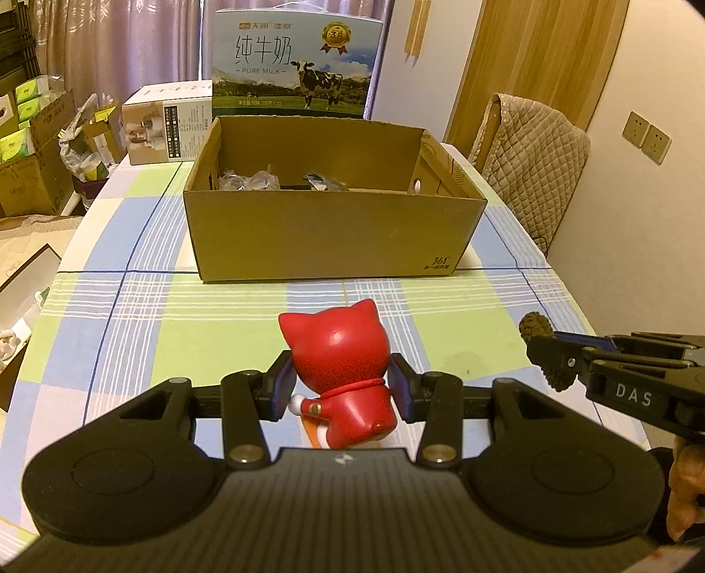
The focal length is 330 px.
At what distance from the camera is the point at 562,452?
51 mm

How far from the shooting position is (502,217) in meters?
0.583

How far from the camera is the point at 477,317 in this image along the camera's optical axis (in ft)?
1.321

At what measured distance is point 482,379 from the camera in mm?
335

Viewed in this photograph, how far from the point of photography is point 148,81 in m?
1.172

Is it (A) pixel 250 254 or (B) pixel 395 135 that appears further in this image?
(B) pixel 395 135

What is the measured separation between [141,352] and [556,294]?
58.8 cm

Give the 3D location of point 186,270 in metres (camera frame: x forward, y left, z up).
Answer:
(0.385, 0.200, 0.012)

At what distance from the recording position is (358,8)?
106.0cm

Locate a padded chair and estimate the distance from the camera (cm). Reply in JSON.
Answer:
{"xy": [533, 166], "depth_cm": 79.5}

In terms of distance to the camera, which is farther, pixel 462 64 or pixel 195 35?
pixel 195 35

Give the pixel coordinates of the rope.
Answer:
(537, 328)

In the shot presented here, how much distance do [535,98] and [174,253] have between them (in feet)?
3.083

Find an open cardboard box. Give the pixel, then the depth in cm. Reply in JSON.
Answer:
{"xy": [325, 233], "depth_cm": 34.9}

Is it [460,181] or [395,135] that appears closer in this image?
[460,181]

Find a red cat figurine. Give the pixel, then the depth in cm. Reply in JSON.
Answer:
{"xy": [341, 356], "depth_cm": 12.8}

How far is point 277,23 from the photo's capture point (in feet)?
1.292

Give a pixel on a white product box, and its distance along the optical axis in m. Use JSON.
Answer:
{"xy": [167, 127], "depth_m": 0.495}

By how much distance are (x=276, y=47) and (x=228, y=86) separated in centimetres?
10.3

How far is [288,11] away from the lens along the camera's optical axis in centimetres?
38.2

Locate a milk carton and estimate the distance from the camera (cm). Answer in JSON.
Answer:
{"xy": [294, 61], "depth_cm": 44.8}

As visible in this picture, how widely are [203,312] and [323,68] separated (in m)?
0.424

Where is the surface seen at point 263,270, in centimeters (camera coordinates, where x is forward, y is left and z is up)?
(37.7, 9.3, 1.0)
